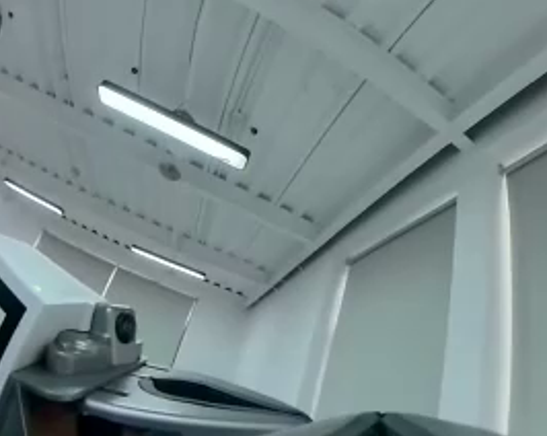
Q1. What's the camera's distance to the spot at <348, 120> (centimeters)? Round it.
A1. 186 centimeters

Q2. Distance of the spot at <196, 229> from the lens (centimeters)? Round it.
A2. 379 centimeters

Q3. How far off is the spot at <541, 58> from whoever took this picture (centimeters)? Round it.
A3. 90 centimeters

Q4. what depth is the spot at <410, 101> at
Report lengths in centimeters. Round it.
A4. 138 centimeters

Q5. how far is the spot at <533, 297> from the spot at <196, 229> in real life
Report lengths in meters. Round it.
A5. 3.47 meters

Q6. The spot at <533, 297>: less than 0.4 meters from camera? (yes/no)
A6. No

